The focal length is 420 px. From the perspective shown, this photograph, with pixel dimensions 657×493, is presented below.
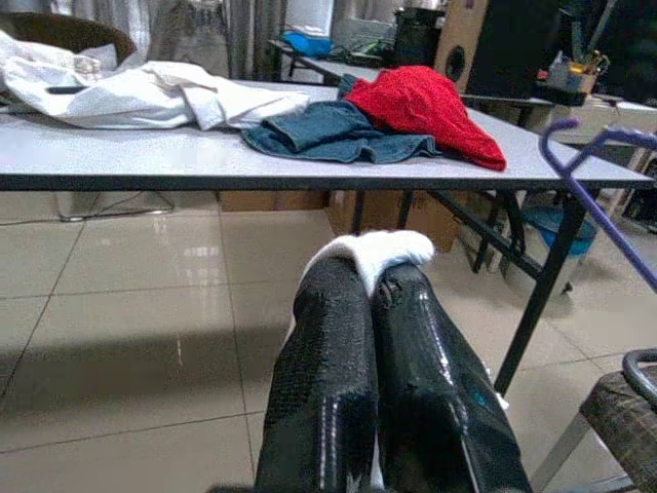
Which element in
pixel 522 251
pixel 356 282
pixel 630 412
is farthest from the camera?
pixel 522 251

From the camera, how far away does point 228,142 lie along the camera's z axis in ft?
1.846

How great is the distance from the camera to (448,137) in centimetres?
61.0

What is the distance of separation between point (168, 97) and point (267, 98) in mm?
135

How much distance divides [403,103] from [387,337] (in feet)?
2.019

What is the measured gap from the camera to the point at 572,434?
748 millimetres

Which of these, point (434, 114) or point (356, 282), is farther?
point (434, 114)

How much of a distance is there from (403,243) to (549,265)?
2.677 ft

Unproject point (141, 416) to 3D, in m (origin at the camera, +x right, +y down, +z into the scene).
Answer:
(-0.446, 0.385, 0.963)

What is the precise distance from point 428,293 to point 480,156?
0.586 m

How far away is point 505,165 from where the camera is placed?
603 mm

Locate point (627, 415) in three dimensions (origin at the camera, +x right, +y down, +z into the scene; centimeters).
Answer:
(44.8, 25.2, 63.7)

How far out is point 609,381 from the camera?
68.1 centimetres

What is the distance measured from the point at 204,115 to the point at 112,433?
2.440 feet

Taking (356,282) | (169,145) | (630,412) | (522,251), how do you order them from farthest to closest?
(522,251) > (630,412) > (169,145) > (356,282)

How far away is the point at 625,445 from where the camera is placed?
25.01 inches

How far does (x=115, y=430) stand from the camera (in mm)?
923

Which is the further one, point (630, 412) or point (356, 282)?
point (630, 412)

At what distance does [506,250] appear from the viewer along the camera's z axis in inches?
35.92

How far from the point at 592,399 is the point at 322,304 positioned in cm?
79.7

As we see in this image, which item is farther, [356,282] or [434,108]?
[434,108]

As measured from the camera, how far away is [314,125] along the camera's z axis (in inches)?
23.06

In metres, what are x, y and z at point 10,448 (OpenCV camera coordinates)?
(-0.672, 0.411, 0.868)
